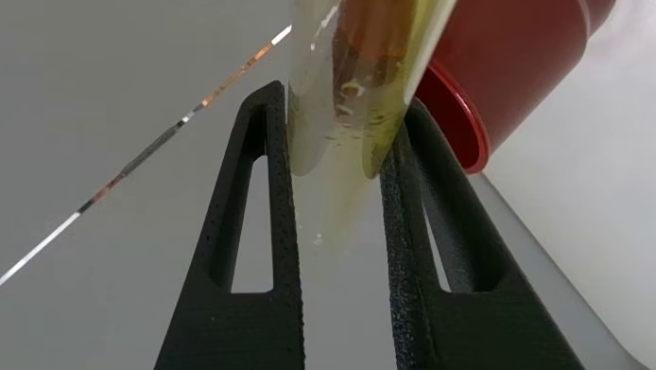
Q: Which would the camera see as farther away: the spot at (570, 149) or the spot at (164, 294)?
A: The spot at (164, 294).
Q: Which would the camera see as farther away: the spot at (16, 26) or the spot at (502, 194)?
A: The spot at (502, 194).
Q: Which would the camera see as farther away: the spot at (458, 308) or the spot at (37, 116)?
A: The spot at (37, 116).
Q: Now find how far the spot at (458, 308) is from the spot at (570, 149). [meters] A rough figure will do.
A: Around 0.31 m.
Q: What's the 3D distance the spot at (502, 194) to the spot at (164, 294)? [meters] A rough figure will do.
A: Around 0.27 m.
